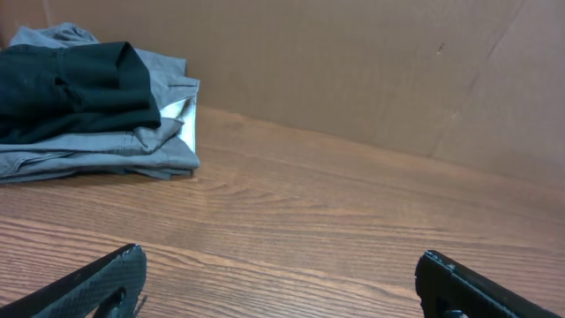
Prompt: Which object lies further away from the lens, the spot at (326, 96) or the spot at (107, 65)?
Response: The spot at (326, 96).

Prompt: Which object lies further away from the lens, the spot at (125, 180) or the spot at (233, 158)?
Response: The spot at (233, 158).

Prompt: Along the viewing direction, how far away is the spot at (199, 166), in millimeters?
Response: 380 millimeters.

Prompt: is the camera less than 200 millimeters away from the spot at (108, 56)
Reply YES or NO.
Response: NO.

